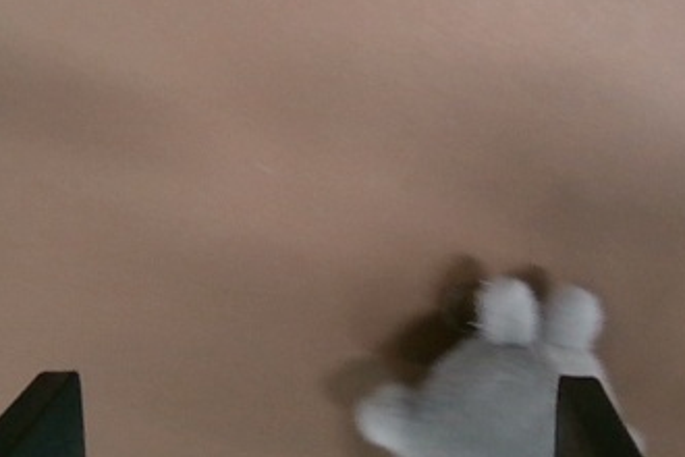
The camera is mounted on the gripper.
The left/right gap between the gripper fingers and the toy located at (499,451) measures 54 mm right.
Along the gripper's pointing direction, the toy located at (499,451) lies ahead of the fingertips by 100 mm.
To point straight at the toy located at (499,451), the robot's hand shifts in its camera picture down.
